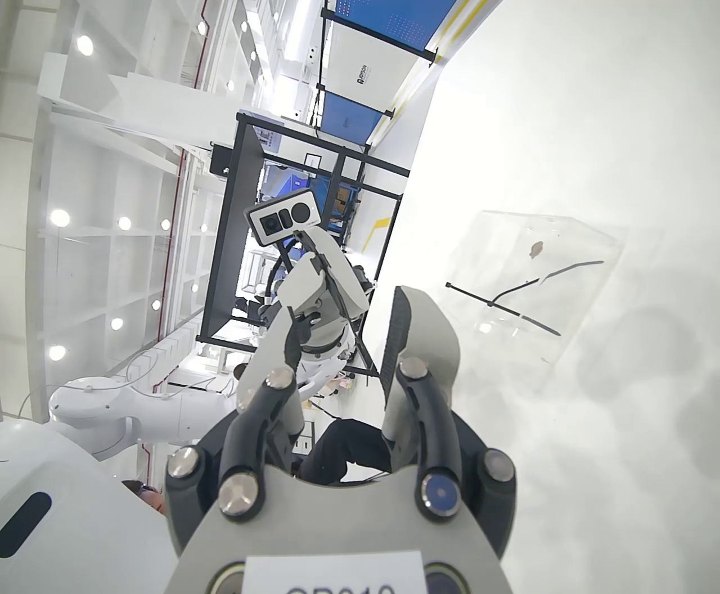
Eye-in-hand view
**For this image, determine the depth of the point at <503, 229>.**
273 mm.

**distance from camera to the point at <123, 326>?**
3286 mm.

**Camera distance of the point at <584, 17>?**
220 mm.

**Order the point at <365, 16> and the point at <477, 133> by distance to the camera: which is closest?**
The point at <477, 133>.

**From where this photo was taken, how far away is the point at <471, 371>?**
267 mm.

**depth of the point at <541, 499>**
169 mm.

